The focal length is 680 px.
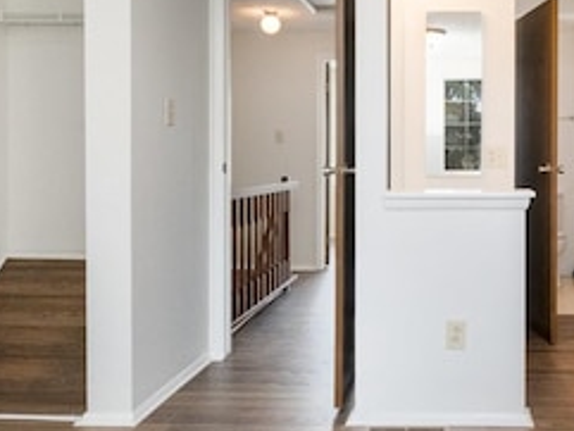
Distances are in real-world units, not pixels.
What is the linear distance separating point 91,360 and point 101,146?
88 centimetres

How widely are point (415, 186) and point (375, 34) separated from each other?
48.4 inches

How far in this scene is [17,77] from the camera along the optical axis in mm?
4107

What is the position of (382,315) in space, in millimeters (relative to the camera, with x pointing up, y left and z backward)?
(-407, -413, -2883)

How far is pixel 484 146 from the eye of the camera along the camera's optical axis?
3.68 metres

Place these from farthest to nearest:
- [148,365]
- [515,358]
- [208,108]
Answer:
1. [208,108]
2. [148,365]
3. [515,358]

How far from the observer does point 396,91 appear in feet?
12.1

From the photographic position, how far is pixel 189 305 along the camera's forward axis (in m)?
3.73

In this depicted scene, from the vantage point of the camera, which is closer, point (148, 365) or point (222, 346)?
point (148, 365)

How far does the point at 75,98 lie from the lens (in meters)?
4.04

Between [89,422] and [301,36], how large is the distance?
4.29 m

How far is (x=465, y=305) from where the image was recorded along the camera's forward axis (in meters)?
2.80

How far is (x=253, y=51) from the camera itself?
6645 millimetres

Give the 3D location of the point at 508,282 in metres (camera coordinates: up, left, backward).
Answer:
(-0.28, -0.92, -2.75)

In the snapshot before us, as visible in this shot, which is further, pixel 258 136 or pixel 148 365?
pixel 258 136

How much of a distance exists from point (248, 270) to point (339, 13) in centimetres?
248

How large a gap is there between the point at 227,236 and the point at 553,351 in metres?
1.95

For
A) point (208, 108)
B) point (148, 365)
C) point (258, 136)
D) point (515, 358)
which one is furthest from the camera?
point (258, 136)

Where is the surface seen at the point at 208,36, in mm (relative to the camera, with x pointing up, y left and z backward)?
(996, 406, -3869)

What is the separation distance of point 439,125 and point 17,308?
2356mm

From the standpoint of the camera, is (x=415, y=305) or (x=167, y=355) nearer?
(x=415, y=305)

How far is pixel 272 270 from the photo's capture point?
5.62 m

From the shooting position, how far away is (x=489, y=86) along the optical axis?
3.63m
